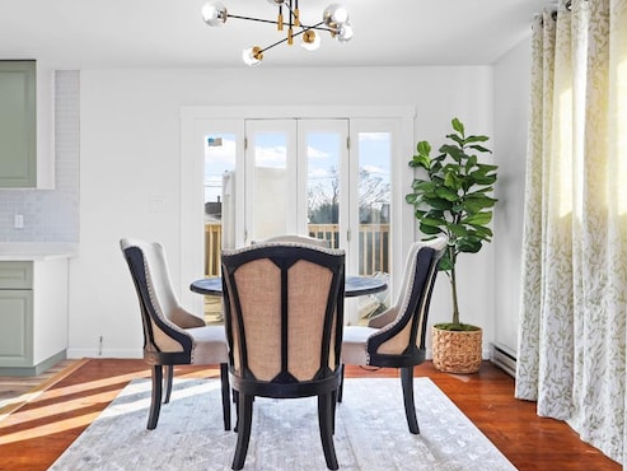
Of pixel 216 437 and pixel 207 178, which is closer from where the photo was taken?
pixel 216 437

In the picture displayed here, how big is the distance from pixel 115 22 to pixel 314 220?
2.14 metres

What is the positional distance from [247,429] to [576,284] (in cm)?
188

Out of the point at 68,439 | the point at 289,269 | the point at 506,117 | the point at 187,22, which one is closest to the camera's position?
the point at 289,269

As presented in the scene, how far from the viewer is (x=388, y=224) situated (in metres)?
4.61

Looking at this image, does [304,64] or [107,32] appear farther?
[304,64]

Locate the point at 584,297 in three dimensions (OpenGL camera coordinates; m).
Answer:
(1.37, -0.31, -2.82)

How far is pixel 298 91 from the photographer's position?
456 centimetres

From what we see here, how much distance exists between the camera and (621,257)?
252 cm

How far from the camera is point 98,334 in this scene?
4.53 meters

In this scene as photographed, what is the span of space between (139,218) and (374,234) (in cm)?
201

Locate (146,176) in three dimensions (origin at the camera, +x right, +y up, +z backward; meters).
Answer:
(-1.42, 0.50, -4.54)

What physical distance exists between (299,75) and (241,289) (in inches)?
110

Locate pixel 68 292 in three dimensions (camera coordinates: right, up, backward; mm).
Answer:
(-2091, -482, -4510)

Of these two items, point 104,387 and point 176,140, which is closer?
point 104,387

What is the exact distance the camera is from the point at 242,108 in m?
4.53

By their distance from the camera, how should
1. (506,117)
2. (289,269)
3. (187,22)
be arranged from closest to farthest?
(289,269), (187,22), (506,117)

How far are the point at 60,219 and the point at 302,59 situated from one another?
244cm

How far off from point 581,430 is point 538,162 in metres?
1.56

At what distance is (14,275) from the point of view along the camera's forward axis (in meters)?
3.89

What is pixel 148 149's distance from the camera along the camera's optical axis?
4.54 m

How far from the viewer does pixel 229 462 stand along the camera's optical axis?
2.46 meters

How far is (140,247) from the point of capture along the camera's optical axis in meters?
2.71
